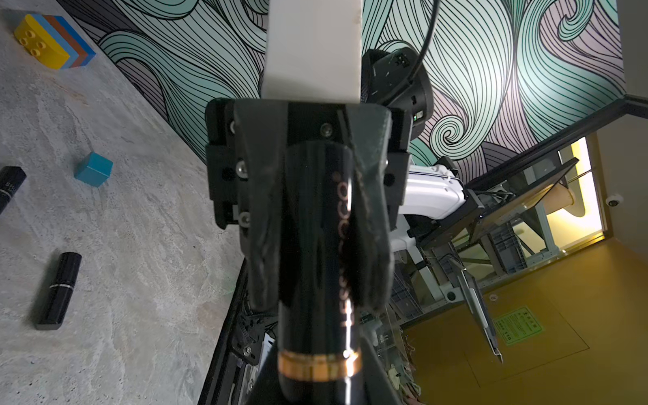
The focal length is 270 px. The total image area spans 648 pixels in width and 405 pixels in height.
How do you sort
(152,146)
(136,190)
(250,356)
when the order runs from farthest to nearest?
(152,146) → (250,356) → (136,190)

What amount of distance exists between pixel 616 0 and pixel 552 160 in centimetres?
35.0

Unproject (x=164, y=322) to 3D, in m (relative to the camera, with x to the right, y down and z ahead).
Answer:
(-0.226, 0.159, 0.387)

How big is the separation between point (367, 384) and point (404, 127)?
128mm

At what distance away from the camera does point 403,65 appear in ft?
0.69

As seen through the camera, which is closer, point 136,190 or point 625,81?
point 136,190

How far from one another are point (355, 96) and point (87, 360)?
1.247 ft

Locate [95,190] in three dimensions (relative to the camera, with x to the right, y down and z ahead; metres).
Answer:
(-0.330, -0.016, 0.389)

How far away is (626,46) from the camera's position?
63.2 centimetres

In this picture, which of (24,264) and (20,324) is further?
(24,264)

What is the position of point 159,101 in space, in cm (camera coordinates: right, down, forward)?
(-39.9, -22.9, 65.3)

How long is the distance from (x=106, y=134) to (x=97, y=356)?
0.33 metres

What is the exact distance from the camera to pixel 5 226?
0.29 m

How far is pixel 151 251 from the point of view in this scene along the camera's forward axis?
42.2cm

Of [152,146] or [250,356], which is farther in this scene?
[152,146]

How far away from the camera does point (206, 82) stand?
639 mm

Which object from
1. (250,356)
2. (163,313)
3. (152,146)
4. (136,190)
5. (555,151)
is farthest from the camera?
(555,151)

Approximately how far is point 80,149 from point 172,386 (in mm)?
344

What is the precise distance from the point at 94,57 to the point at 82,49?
7.1 centimetres

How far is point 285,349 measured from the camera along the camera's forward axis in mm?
71

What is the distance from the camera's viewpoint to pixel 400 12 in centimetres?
58.3

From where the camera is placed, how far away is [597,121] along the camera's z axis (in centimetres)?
70.4

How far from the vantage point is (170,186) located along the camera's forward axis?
1.707 feet
